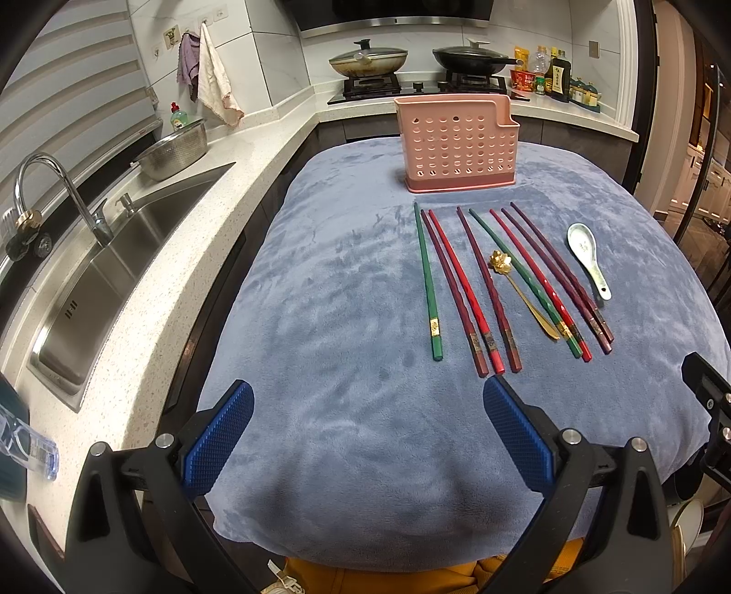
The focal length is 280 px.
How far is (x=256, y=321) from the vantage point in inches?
11.03

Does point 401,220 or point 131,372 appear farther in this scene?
point 401,220

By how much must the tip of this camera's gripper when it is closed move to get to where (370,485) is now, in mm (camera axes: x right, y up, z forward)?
(4, -97, 34)

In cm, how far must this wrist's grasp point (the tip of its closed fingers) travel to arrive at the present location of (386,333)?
12.0

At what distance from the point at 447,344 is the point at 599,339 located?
15.9cm

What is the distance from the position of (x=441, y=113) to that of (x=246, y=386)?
1.249ft

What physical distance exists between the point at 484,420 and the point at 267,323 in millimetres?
219

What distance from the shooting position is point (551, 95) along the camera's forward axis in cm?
83.9

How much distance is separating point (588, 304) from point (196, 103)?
1179 millimetres

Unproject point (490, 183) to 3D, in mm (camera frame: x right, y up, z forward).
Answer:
(200, 181, 392)

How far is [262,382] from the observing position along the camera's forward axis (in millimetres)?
233

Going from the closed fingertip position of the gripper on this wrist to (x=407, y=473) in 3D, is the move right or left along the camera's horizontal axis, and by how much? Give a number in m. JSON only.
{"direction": "right", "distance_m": 0.030}

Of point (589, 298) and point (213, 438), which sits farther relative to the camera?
point (589, 298)

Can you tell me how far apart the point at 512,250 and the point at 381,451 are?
0.258 metres

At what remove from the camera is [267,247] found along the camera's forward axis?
0.382 m

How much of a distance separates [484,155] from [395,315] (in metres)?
0.288

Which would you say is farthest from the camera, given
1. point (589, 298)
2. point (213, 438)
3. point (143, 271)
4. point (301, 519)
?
point (143, 271)

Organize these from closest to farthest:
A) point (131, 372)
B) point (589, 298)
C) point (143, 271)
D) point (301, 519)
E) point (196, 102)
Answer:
point (301, 519), point (131, 372), point (589, 298), point (143, 271), point (196, 102)

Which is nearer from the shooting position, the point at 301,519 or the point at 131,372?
the point at 301,519

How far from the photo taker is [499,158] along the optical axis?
36.4 centimetres

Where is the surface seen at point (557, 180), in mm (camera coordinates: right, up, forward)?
(339, 206, 382)

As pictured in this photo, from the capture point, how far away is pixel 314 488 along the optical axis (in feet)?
0.544

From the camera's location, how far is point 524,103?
690 mm

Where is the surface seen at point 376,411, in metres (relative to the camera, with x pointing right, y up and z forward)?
(0.008, -0.088, 0.205)

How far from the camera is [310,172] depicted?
21.51 inches

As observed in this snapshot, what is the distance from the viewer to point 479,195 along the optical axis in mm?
382

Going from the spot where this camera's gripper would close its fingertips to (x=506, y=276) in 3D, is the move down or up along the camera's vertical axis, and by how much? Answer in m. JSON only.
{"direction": "up", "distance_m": 0.056}
